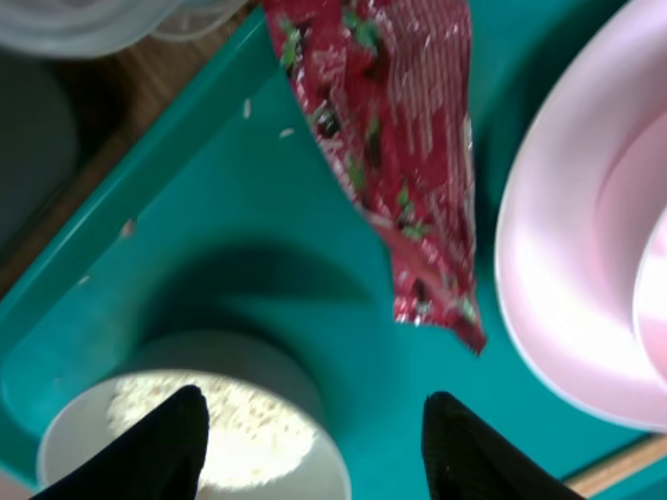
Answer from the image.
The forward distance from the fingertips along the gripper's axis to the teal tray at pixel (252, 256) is 9.4 cm.
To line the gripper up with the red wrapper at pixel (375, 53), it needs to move 1.7 cm right.
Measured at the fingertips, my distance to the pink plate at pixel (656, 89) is 15.1 cm.
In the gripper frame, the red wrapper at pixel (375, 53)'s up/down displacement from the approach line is 6.7 cm up.
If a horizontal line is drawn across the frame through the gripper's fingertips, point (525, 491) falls below it.
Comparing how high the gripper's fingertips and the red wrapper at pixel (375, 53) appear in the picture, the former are lower.
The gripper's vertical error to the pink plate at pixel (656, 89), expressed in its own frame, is 5.5 cm up.
